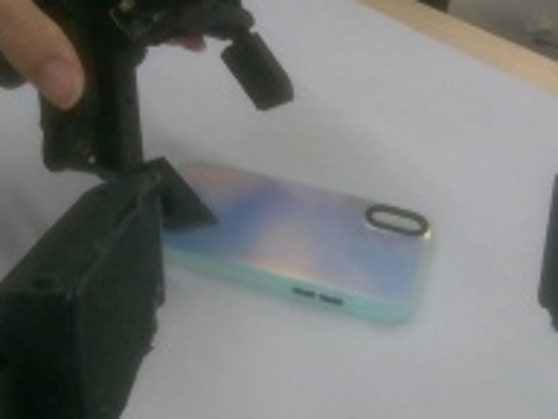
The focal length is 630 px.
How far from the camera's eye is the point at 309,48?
514 mm

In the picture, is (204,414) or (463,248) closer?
(204,414)

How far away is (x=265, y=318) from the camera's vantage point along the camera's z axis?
28.7 cm

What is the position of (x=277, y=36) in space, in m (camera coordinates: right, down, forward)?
(-0.001, -0.147, 0.530)

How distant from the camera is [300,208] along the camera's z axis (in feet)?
1.145

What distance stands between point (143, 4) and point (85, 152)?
0.209ft

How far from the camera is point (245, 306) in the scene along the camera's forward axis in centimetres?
29.3

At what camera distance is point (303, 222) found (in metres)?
0.340

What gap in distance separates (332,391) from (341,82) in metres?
0.270

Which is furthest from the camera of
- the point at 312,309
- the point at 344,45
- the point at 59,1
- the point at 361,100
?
the point at 344,45

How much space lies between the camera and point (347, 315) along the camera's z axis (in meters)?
0.289

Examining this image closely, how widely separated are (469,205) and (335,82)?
15.9cm

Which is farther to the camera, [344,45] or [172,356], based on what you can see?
[344,45]

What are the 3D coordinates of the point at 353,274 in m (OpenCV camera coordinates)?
(0.036, 0.031, 0.308)

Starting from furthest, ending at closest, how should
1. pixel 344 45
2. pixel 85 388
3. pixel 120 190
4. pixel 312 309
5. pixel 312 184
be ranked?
pixel 344 45 > pixel 312 184 > pixel 312 309 > pixel 120 190 > pixel 85 388

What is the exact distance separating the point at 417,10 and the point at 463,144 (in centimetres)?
28.1

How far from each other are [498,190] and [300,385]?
17.9 cm

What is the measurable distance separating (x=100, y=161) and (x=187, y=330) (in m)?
0.083

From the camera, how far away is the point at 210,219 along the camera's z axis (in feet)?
0.891

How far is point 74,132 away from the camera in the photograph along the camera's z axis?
25.1 cm

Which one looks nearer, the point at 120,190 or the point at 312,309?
the point at 120,190

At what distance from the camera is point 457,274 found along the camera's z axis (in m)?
0.310

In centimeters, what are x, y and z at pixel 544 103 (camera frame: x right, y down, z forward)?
(19.4, -7.8, 45.1)
